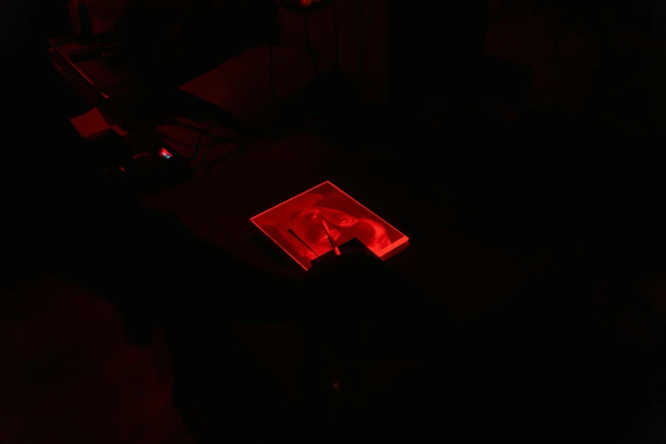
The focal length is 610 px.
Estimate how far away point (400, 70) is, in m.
1.87
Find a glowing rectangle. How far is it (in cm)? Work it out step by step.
Position in the image: (335, 219)
Edge pixels: (250, 219), (408, 239)
Span in the image = sqrt((408 - 250)**2 + (239 - 219)**2) = 159 px
Actual span ~ 41.0 cm
Distance = focal length * actual span / span in the image = 610 * 41.0 / 159 = 157.3 cm
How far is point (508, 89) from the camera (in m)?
1.85
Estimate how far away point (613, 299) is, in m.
1.73
